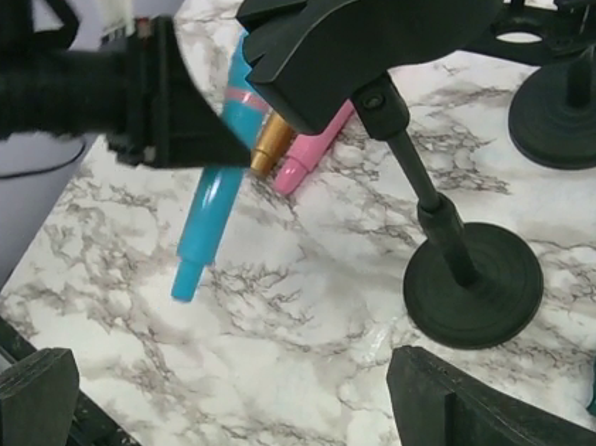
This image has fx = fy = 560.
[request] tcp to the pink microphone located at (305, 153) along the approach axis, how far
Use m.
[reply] 0.387 meters.
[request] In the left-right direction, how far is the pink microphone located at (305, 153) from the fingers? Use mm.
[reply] Right by 61 millimeters.
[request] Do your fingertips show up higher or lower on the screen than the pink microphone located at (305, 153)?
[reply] Lower.
